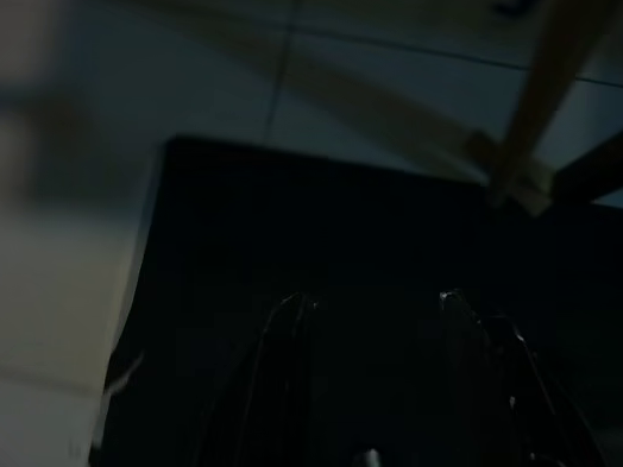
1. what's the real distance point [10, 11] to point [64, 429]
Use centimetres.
approx 69.3 cm
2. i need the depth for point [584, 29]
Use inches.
13.2 in from the camera.
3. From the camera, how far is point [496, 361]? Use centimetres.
Somewhere near 8.1 cm.
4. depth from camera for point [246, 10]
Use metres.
Around 0.795 m.
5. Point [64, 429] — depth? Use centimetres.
I'd say 61.2 cm.
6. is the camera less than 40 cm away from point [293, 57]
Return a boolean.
False
